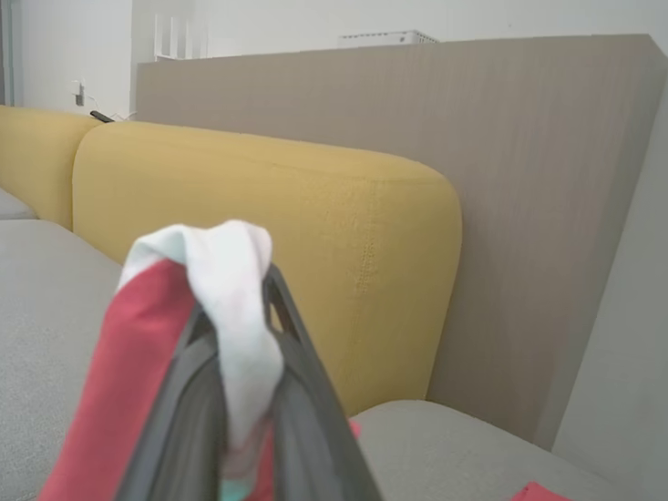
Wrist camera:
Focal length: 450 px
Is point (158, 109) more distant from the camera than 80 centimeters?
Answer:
yes
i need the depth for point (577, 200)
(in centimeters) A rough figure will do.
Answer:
about 77 centimeters
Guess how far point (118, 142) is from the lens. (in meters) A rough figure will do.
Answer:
about 1.11 meters
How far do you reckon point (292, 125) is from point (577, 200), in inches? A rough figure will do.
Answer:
about 25 inches
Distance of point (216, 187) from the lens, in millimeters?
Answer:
about 826 millimeters
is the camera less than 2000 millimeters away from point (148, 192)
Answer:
yes
